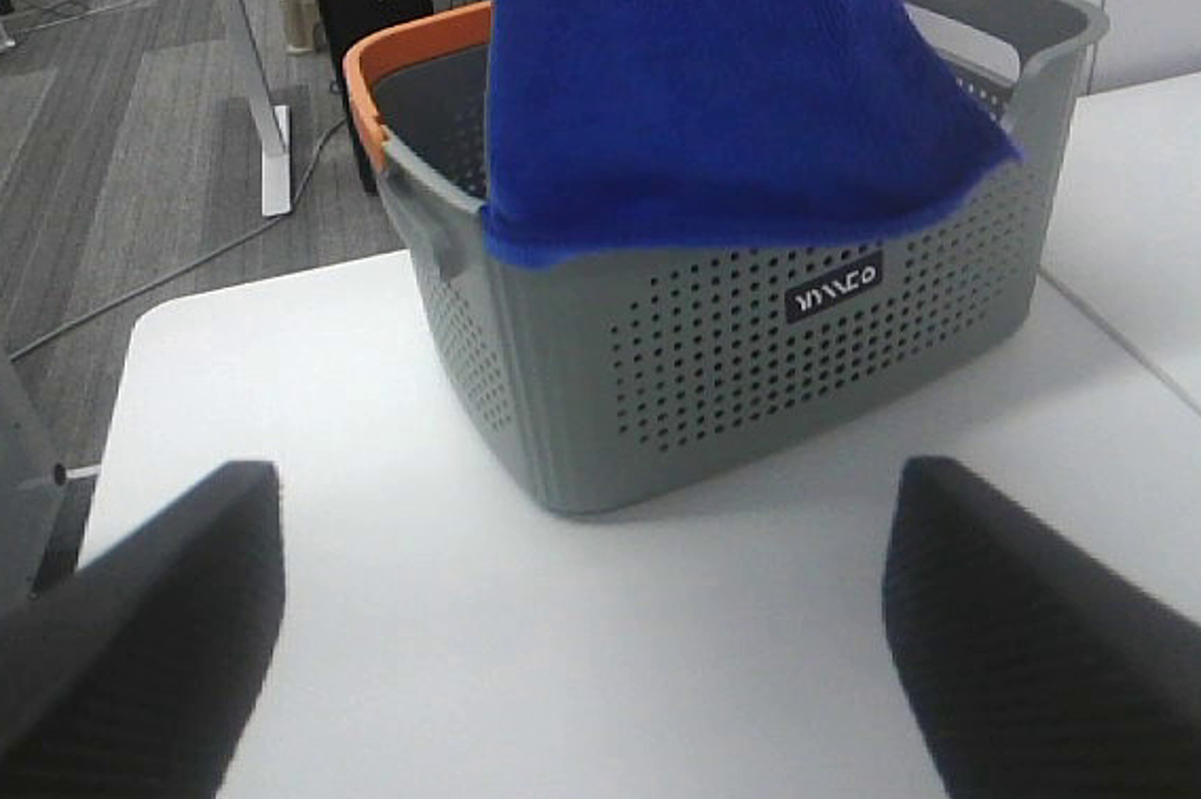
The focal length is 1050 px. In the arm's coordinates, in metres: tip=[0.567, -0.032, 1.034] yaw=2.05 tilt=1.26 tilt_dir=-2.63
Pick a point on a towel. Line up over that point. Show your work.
Towel: at (711, 26)
Going straight down, the gripper lands: below the image
Gap right in the image ≈ 0.045 m
Gap up in the image ≈ 0.282 m
Image right, in the arm's axes = (cos(yaw), sin(yaw)) = (cos(2.05), sin(2.05)) = (-0.461, 0.887)
Image up, in the arm's axes = (-sin(yaw), cos(yaw)) = (-0.887, -0.461)
Move = gap right · image right + gap up · image up = 0.045 · (-0.461, 0.887) + 0.282 · (-0.887, -0.461) = (-0.271, -0.090) m
Goal = tip + move = (0.567, -0.032) + (-0.271, -0.090) = (0.296, -0.122) m
Length of the move = √((-0.271)² + (-0.090)²) = 0.286 m
Already lined up (within 0.02 m)? 0.286 ≥ 0.02, so no
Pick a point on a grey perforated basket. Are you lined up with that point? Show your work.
Grey perforated basket: at (753, 364)
Going straight down, the gripper lands: below the image
Gap right in the image ≈ 0.067 m
Gap up in the image ≈ 0.295 m
Image right, in the arm's axes = (cos(yaw), sin(yaw)) = (cos(2.05), sin(2.05)) = (-0.461, 0.887)
Image up, in the arm's axes = (-sin(yaw), cos(yaw)) = (-0.887, -0.461)
Move = gap right · image right + gap up · image up = 0.067 · (-0.461, 0.887) + 0.295 · (-0.887, -0.461) = (-0.293, -0.077) m
Goal = tip + move = (0.567, -0.032) + (-0.293, -0.077) = (0.274, -0.109) m
Length of the move = √((-0.293)² + (-0.077)²) = 0.303 m
Lined up (within 0.02 m)? 0.303 ≥ 0.02, so no
